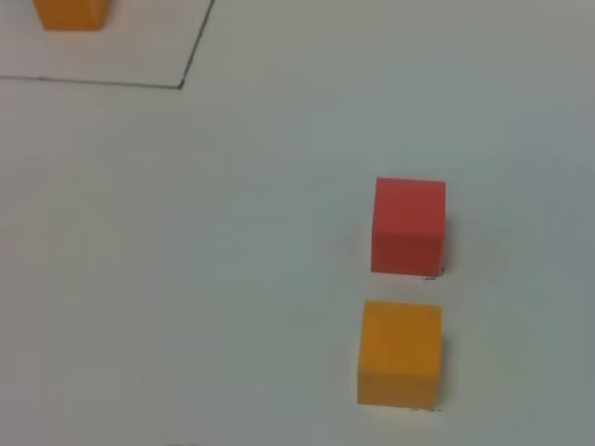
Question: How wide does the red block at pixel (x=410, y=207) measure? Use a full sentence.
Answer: The width across the red block at pixel (x=410, y=207) works out to 3.9 centimeters.

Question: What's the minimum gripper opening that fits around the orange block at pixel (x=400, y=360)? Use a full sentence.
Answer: The span of the orange block at pixel (x=400, y=360) from edge to edge is 4.0 centimeters.

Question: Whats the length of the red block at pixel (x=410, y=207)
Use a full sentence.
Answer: The estimate for the length of the red block at pixel (x=410, y=207) is 5.5 centimeters.

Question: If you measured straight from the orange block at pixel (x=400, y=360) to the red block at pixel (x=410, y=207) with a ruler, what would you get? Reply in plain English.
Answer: Straight-line distance, the orange block at pixel (x=400, y=360) to the red block at pixel (x=410, y=207): 9.7 centimeters.

